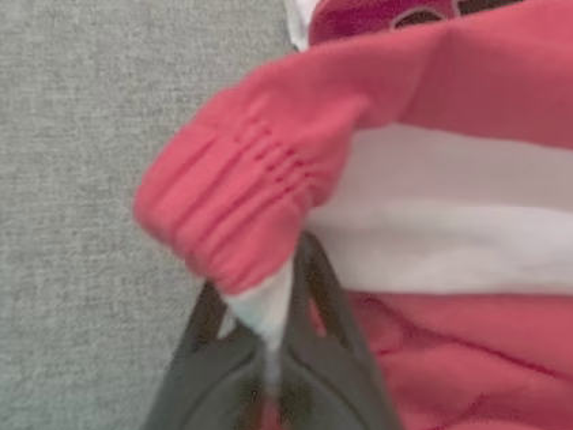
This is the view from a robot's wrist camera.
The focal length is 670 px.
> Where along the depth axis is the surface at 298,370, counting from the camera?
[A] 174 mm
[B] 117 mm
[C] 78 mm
C
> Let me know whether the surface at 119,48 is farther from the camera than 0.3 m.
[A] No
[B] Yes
A
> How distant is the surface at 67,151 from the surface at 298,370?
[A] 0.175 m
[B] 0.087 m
B
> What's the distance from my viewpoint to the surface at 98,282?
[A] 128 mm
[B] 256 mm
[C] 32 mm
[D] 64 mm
A
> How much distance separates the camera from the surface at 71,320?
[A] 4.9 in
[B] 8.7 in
A
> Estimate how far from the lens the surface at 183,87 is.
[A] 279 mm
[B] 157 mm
B
